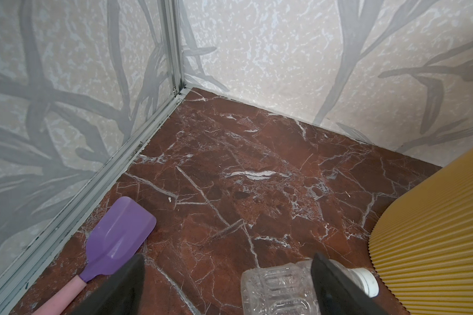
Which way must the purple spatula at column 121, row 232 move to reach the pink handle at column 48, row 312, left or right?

Left

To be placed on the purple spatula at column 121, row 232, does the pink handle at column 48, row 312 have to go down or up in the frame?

Up

